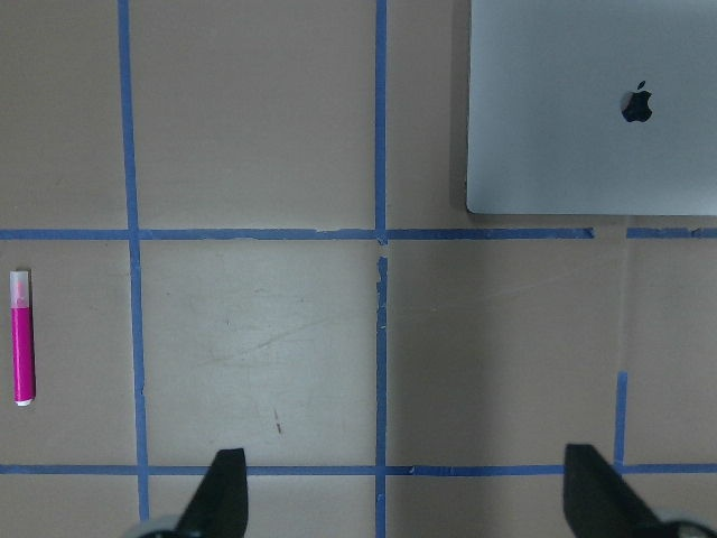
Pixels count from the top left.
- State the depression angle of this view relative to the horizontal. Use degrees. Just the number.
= 84
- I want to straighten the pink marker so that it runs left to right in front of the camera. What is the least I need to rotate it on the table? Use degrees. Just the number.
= 90
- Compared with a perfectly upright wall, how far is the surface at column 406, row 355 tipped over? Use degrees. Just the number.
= 90
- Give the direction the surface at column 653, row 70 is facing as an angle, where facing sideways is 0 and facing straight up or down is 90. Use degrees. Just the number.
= 89
